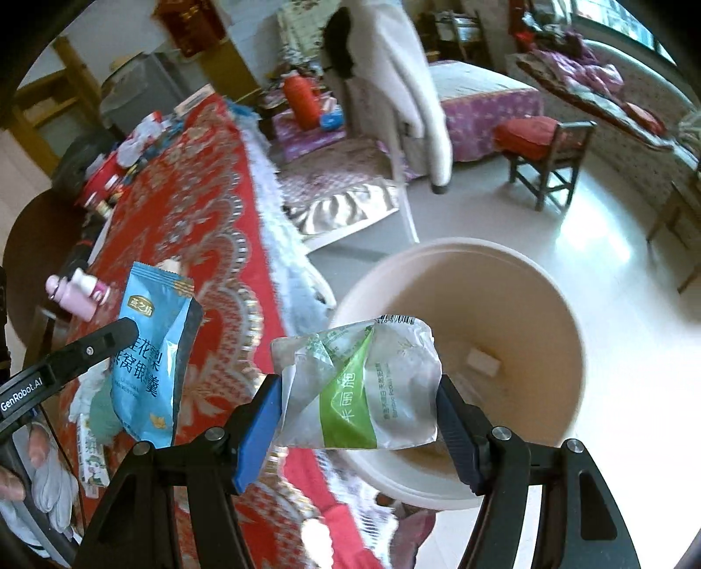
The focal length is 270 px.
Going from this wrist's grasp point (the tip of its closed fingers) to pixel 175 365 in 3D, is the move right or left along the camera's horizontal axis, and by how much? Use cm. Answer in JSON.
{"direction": "left", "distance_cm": 10.4}

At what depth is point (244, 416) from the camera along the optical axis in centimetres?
8.3

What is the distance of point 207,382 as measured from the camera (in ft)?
0.76

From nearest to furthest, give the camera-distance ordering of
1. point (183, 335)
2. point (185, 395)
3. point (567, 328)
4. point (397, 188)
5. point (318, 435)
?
point (318, 435) < point (183, 335) < point (567, 328) < point (185, 395) < point (397, 188)

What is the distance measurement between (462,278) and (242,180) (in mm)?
393

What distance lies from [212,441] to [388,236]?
1208mm

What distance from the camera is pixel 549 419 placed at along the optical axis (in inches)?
7.94

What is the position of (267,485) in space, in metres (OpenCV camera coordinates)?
(-0.066, 0.136, 0.171)

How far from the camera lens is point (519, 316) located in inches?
11.06

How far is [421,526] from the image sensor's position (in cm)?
28.4

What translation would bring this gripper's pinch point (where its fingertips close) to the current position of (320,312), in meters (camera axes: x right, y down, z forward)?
(-0.054, -0.034, 0.313)

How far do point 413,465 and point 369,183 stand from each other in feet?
2.35

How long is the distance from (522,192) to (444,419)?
57.62 inches

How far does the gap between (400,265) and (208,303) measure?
22.0cm

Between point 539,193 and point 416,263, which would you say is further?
point 539,193

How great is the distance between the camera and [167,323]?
0.438 feet

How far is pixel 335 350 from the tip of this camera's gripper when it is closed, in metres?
0.03

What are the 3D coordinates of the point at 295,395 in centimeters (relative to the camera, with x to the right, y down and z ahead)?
(-2.3, 3.5, 10.6)

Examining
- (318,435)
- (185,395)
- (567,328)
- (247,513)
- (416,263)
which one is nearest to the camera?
(318,435)

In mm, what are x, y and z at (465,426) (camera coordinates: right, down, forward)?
(37, 39, 79)

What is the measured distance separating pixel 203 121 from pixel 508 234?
1254mm

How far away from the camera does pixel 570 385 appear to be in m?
0.18

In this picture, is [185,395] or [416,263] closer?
[185,395]

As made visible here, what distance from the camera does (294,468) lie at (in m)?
0.18

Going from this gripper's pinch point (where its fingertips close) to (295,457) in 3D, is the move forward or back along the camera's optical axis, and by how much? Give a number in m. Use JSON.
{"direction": "forward", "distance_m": 0.060}

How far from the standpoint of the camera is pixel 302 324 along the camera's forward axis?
13.12 inches
